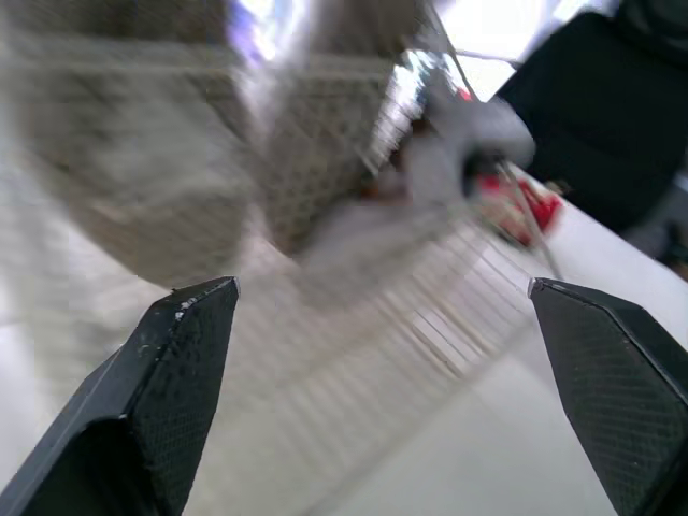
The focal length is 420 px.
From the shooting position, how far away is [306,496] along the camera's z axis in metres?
0.224

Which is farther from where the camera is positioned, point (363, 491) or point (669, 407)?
point (363, 491)

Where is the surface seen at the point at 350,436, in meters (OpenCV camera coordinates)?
(0.004, 0.108, 0.258)

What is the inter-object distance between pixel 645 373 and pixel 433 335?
0.291 metres

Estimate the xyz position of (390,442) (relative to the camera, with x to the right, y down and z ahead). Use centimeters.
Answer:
(2.9, 11.5, 26.5)

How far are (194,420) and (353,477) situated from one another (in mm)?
196

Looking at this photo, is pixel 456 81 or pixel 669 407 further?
pixel 456 81

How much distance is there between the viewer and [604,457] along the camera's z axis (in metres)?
0.073

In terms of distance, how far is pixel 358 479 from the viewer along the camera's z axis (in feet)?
0.789

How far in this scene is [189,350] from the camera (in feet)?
0.232

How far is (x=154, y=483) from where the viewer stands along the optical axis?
2.41 inches

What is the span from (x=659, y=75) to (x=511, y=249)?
613 millimetres

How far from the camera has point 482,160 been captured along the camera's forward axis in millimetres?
216

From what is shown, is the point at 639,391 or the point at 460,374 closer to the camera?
the point at 639,391

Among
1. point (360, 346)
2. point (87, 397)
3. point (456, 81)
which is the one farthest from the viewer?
point (360, 346)

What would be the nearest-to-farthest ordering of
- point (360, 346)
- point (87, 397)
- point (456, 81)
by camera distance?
point (87, 397), point (456, 81), point (360, 346)

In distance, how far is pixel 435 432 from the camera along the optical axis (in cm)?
28.2

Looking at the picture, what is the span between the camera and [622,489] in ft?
0.221

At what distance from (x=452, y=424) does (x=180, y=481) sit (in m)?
0.257

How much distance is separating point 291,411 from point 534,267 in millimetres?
345

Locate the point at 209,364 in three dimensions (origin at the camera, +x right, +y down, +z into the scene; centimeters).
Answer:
(-2.5, 2.0, 8.0)

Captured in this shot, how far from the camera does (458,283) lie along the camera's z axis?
41.0 centimetres

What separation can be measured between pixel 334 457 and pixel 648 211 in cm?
91.6
